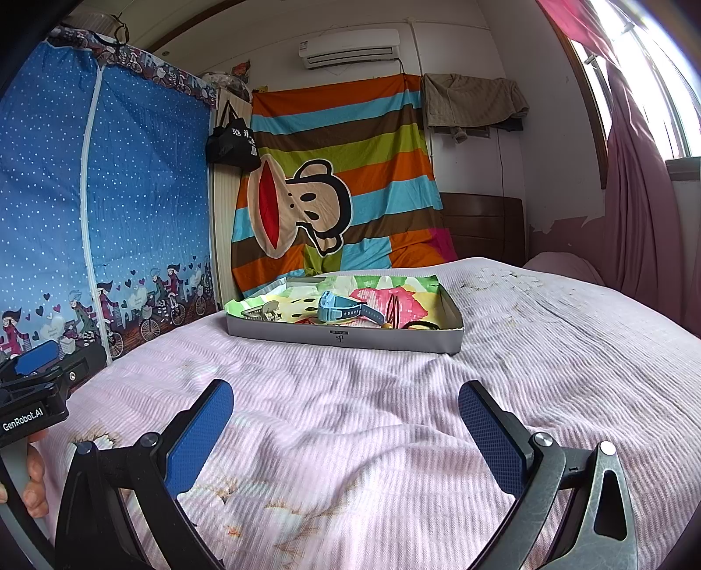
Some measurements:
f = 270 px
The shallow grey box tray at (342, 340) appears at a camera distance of 346 millimeters.
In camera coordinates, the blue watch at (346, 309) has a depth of 421 millimeters.
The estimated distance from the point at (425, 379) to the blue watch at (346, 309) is 189 millimeters.
